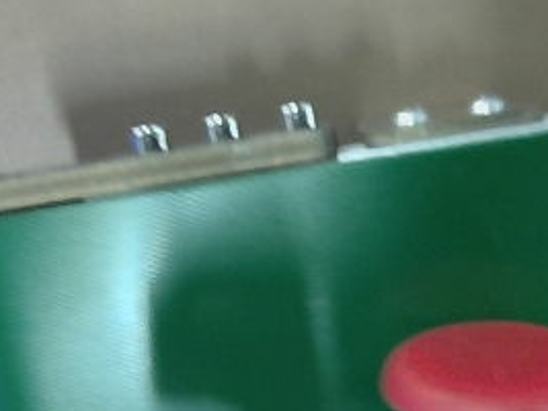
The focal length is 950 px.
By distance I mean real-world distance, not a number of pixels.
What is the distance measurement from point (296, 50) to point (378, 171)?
75mm

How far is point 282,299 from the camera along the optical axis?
18.3 centimetres

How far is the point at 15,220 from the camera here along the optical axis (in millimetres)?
183

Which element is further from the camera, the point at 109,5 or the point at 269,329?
the point at 109,5

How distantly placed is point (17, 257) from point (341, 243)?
0.061 meters

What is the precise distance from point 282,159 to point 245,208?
1.2 cm

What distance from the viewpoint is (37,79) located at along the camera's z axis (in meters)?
0.250

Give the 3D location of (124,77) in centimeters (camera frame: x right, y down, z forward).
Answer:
(-3.8, -3.3, 24.8)

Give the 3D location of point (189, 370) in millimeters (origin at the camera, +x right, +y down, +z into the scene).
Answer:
(-16, 32, 186)

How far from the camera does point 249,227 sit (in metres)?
0.181

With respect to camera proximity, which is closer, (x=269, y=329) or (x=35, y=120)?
(x=269, y=329)

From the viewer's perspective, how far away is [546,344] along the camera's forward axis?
0.178 metres

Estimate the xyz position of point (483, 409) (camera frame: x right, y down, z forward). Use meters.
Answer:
(0.038, 0.037, 0.171)

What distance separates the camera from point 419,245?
0.179 metres

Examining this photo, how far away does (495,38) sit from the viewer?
9.39 inches

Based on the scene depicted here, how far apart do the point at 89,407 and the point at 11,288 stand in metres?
0.027

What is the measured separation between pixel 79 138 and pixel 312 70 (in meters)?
0.063

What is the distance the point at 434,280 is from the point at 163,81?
101mm

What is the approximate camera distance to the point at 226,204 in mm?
180

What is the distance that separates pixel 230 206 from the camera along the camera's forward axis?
18.0cm
